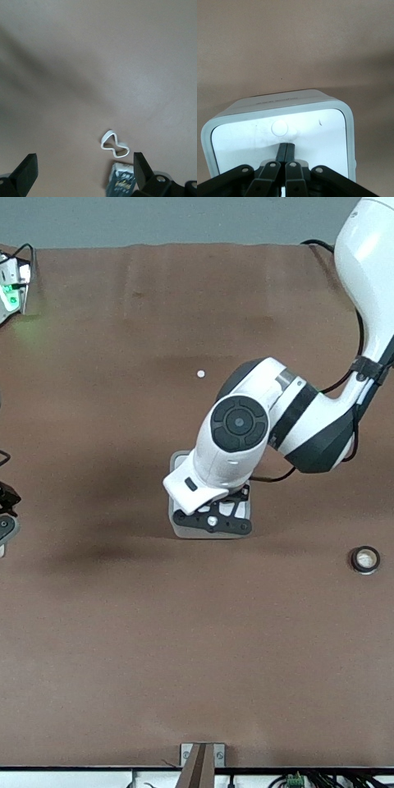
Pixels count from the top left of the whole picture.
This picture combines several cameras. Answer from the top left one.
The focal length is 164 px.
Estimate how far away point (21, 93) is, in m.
0.33
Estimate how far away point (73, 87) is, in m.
0.32
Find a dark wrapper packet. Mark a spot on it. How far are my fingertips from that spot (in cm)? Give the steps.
Where the fingertips would meet: at (85, 155), depth ~ 16.4 cm
Dark wrapper packet: at (122, 182), depth ~ 32.2 cm
Forward = object depth - fingertip depth = 32.2 - 16.4 = 15.8 cm
Right of the fingertips ~ 6.3 cm
Down from the fingertips ~ 11.0 cm
Distance = sqrt(forward**2 + right**2 + down**2) = sqrt(15.8**2 + 6.3**2 + 11.0**2) = 20.3 cm
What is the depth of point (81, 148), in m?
0.34
